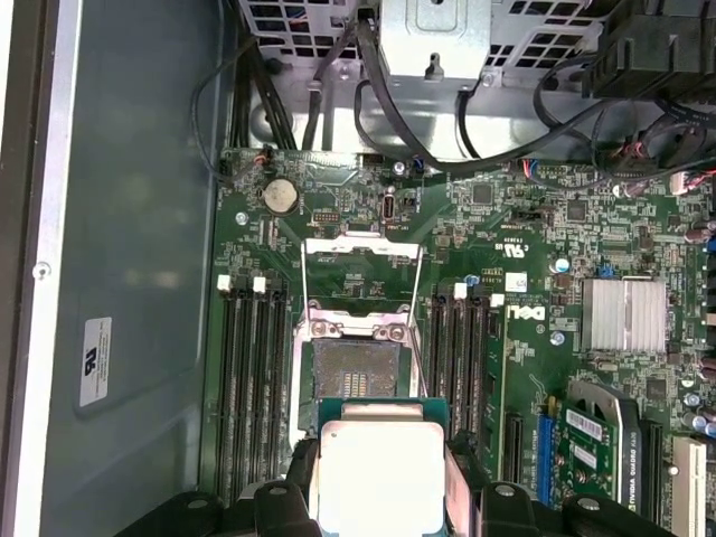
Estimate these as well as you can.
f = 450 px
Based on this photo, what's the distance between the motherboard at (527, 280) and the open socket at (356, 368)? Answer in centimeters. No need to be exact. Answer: My estimate is 12 centimeters.
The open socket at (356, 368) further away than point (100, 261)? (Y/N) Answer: Y
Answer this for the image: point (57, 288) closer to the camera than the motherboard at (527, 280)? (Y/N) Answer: Y
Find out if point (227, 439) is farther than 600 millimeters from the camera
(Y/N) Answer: N
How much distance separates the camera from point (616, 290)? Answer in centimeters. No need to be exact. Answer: 26 centimeters, roughly.
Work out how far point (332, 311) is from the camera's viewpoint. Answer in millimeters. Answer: That's 259 millimeters.
